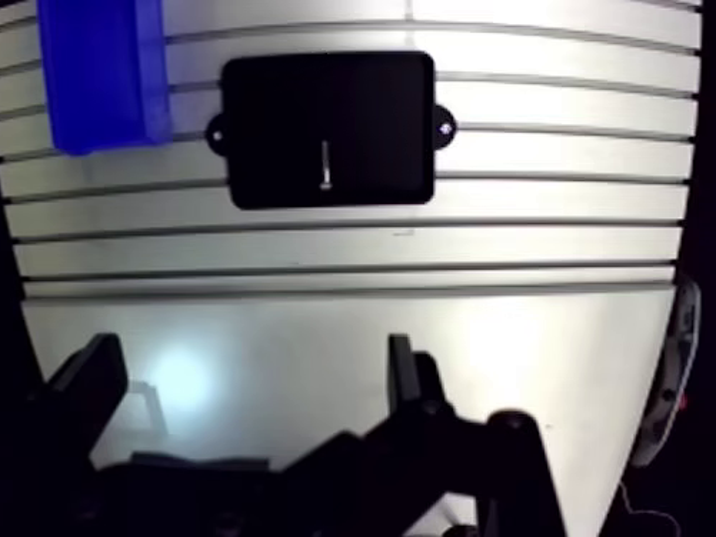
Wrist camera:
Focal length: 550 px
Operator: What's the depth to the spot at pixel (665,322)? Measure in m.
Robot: Seen from the camera, the spot at pixel (665,322) lies at a depth of 0.595 meters.
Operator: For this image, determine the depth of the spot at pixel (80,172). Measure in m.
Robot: The z-distance from the camera to the spot at pixel (80,172) is 0.531 meters.
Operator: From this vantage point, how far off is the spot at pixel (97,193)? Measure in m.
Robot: Along the camera's viewing axis, the spot at pixel (97,193) is 0.544 meters out.
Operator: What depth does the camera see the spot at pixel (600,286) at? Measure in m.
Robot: The spot at pixel (600,286) has a depth from the camera of 0.589 meters.
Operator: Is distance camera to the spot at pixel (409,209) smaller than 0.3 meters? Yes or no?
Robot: no
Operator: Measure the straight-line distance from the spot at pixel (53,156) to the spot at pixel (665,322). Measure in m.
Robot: The direct distance between the spot at pixel (53,156) and the spot at pixel (665,322) works out to 0.738 meters.
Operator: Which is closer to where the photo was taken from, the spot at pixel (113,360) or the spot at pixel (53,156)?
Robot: Of the spot at pixel (113,360) and the spot at pixel (53,156), the one in front from the camera's view is the spot at pixel (113,360).
